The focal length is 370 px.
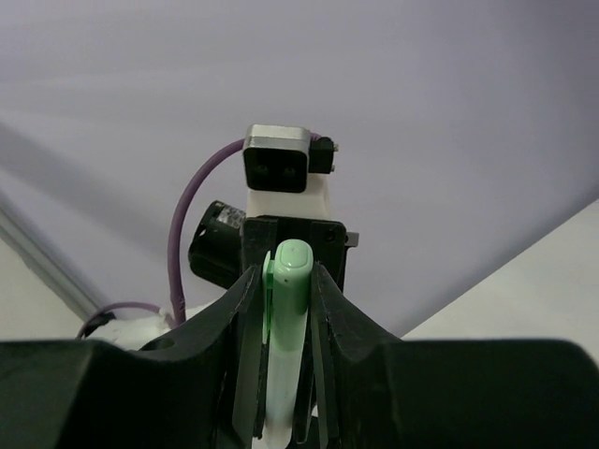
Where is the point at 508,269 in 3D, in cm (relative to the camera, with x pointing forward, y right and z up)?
(58.8, 33.2, -6.8)

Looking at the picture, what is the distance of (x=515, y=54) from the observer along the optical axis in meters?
0.60

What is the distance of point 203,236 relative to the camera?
306mm

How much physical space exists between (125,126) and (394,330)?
60.4 cm

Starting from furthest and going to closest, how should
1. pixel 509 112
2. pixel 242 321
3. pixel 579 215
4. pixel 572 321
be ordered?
pixel 509 112 → pixel 579 215 → pixel 572 321 → pixel 242 321

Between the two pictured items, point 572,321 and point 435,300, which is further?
point 435,300

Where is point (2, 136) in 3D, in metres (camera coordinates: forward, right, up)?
(0.602, -0.492, 0.150)

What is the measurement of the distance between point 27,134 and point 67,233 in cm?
17.4

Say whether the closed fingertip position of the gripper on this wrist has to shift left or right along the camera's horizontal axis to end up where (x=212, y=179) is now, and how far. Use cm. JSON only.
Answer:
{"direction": "left", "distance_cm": 14.1}

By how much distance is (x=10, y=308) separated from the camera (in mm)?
656

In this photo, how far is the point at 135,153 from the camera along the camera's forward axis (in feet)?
2.01

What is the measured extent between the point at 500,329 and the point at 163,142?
1.922 ft

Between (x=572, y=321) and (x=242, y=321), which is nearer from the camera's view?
(x=242, y=321)

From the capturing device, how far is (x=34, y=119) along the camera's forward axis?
0.59m

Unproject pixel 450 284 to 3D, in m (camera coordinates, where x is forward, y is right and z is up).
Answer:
(0.697, 0.282, -0.109)

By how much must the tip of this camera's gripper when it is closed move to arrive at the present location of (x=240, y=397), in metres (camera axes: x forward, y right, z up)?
(-0.056, -0.010, -0.024)

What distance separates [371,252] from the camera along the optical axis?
688 mm

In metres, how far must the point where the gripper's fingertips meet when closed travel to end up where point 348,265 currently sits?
0.55

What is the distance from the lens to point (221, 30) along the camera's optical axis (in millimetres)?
567

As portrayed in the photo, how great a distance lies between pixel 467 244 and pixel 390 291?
16.7 centimetres

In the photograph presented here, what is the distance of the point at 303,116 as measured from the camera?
61.3 cm

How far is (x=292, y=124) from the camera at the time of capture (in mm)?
617

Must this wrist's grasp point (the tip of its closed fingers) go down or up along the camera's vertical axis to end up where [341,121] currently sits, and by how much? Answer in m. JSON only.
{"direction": "up", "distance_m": 0.198}

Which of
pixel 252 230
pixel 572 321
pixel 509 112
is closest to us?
pixel 252 230

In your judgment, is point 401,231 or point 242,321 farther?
point 401,231

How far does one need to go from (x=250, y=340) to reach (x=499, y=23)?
68.8 cm

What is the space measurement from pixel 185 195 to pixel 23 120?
18.43 inches
